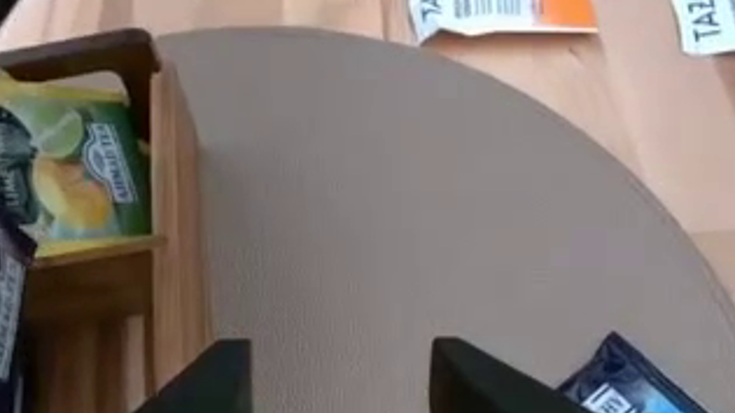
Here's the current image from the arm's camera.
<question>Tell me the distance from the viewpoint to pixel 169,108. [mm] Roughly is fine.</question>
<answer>About 263 mm</answer>
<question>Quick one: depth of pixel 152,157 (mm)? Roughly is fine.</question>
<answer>About 251 mm</answer>
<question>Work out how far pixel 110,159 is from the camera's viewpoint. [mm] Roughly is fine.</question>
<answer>About 262 mm</answer>
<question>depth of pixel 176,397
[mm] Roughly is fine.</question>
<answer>About 81 mm</answer>
